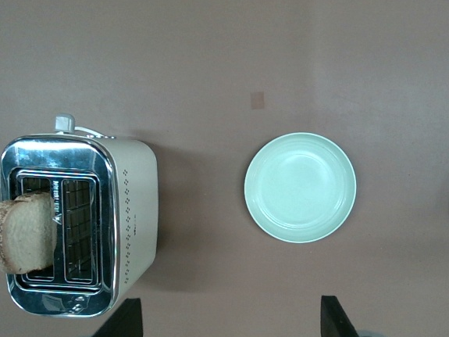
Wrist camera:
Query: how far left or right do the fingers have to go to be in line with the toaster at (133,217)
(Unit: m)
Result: Left 0.164m.
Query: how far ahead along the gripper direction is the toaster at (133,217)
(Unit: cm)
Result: 27.6cm.
